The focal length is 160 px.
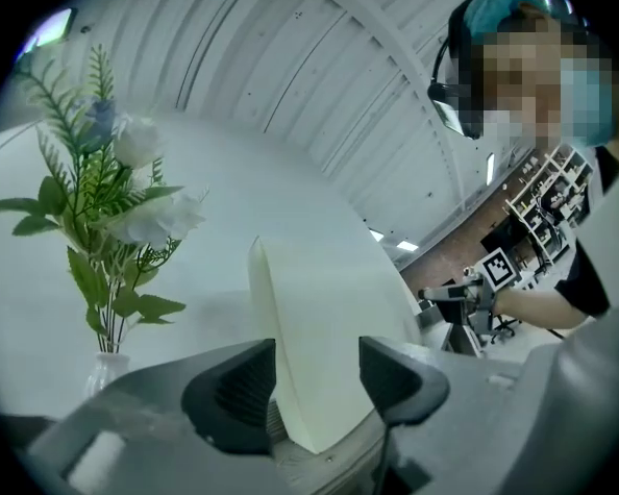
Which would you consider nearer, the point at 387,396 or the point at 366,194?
the point at 387,396

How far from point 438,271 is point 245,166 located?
17.947 ft

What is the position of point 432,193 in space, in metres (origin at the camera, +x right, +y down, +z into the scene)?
(2.461, -1.137, 2.596)

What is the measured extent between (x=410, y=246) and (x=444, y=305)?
439.4 cm

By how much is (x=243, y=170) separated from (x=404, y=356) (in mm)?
652

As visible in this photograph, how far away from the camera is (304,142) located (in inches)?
53.01

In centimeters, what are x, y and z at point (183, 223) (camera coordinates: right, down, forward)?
(-10.2, -2.1, 10.9)

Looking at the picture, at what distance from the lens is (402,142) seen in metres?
1.586

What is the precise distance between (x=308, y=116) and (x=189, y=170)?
1.264 meters

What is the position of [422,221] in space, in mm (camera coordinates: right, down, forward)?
(2768, -685, 3348)

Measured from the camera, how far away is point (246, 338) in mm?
195

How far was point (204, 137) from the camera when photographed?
1.894ft

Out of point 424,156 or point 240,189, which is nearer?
point 240,189

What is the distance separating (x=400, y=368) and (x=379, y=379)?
26 mm

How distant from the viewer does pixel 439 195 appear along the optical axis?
2.720 metres

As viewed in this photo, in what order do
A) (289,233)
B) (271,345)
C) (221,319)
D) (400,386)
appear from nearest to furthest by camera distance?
(400,386) → (271,345) → (221,319) → (289,233)

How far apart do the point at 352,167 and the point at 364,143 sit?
30.2 cm

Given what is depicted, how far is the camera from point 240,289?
9.57 inches

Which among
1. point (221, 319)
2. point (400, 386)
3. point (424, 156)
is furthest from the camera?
point (424, 156)

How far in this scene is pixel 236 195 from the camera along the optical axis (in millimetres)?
407

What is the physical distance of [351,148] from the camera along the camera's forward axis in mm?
1524

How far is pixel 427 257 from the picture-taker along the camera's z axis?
4.254m
